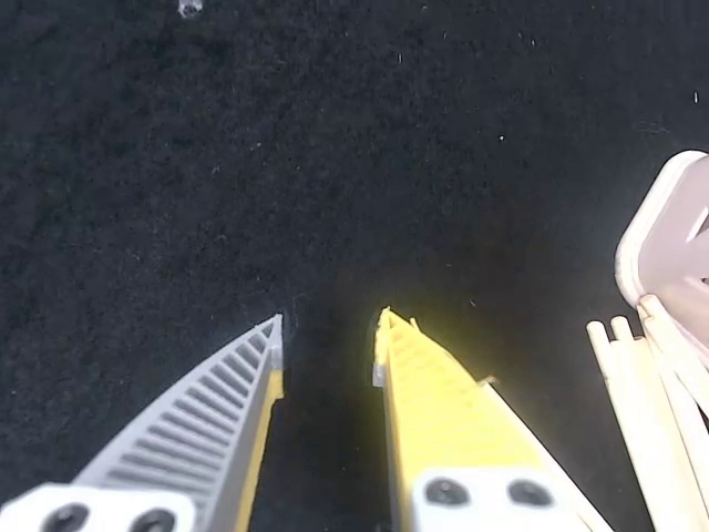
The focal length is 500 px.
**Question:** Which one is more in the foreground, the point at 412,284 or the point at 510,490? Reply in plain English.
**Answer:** That's the point at 510,490.

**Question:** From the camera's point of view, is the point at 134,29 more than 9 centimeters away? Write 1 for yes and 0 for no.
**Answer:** 1

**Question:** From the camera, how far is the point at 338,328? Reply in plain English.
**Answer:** It's 15.9 centimeters away.

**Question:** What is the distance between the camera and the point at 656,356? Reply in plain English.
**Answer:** Roughly 18.1 centimeters.

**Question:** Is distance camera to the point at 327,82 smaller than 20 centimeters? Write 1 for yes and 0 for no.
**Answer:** 1

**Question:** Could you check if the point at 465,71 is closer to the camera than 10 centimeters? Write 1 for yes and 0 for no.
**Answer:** 0

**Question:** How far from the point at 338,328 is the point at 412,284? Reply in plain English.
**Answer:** Close to 2.9 centimeters.

